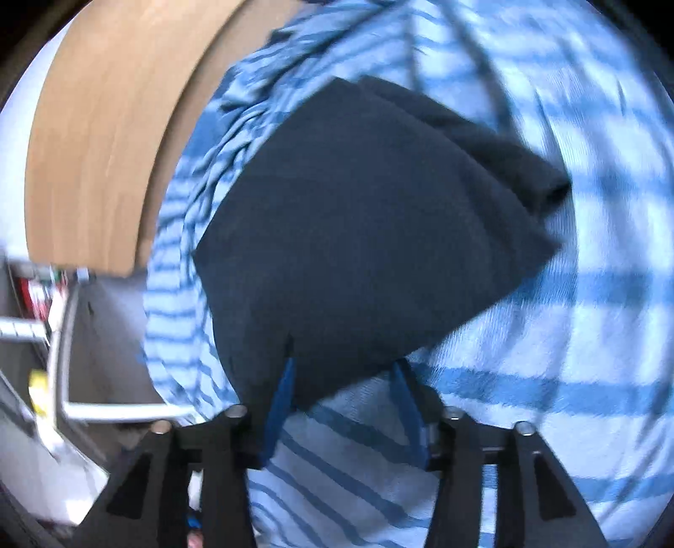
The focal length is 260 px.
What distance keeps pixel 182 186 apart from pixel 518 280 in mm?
467

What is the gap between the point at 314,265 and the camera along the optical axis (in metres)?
0.130

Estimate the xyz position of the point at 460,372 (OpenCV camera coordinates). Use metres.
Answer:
(0.047, 0.031, 0.088)

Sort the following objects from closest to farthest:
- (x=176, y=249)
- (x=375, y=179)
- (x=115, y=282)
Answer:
(x=375, y=179) < (x=176, y=249) < (x=115, y=282)

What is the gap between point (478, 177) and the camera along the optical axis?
0.082 meters

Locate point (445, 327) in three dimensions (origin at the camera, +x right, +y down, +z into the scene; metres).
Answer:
(0.041, 0.014, 0.092)

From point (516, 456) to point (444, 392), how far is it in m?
0.044

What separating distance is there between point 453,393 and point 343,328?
56 millimetres

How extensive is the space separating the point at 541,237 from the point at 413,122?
77mm

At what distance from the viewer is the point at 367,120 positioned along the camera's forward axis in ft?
0.379

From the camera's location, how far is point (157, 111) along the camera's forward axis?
0.293 meters

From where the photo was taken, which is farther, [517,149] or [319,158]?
[319,158]

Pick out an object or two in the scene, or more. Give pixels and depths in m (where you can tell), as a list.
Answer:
- wooden headboard [97, 148]
- blue-and-white striped bedcover [548, 380]: 0.063 m

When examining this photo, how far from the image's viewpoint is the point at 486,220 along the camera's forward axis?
0.265 feet

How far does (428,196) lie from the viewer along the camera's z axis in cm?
9.4

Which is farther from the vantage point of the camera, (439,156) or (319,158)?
(319,158)

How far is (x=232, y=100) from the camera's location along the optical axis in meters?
0.256

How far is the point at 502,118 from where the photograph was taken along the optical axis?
8.0 cm
